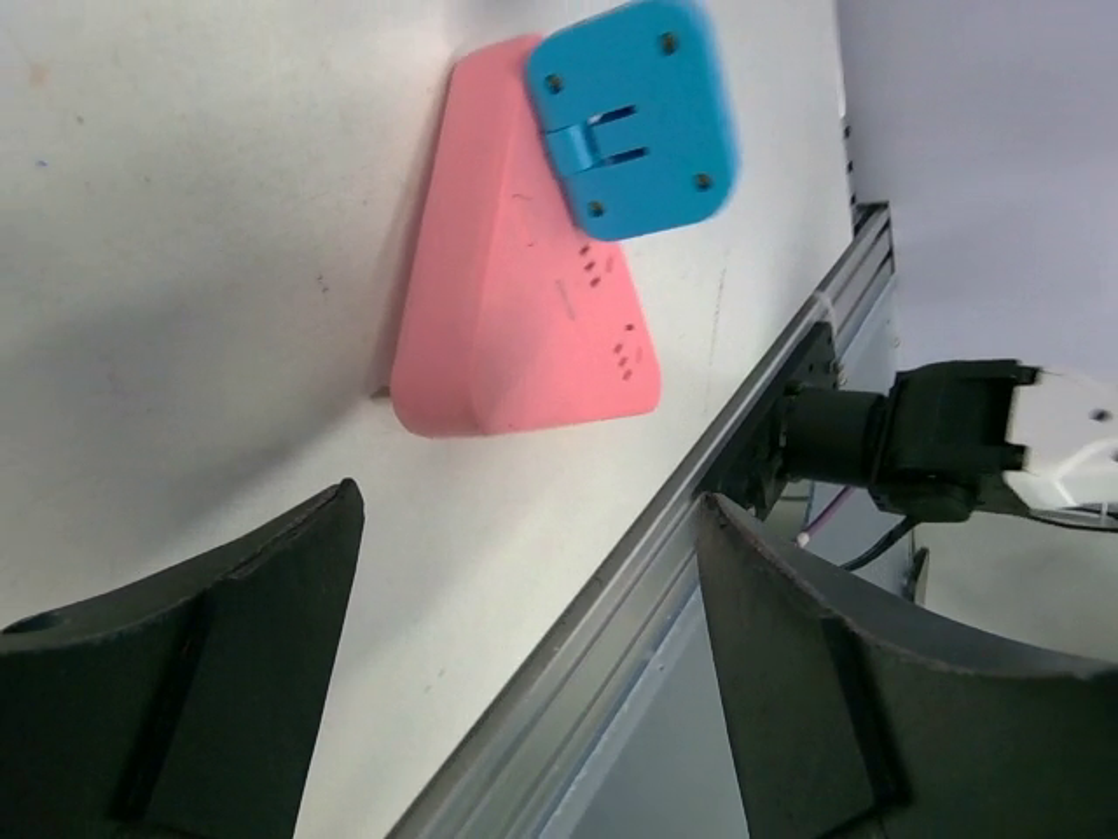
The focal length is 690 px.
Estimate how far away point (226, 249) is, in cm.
18.2
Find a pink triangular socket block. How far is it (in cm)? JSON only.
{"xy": [521, 332], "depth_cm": 20.9}
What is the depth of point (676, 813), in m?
0.42
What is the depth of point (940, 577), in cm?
94.1
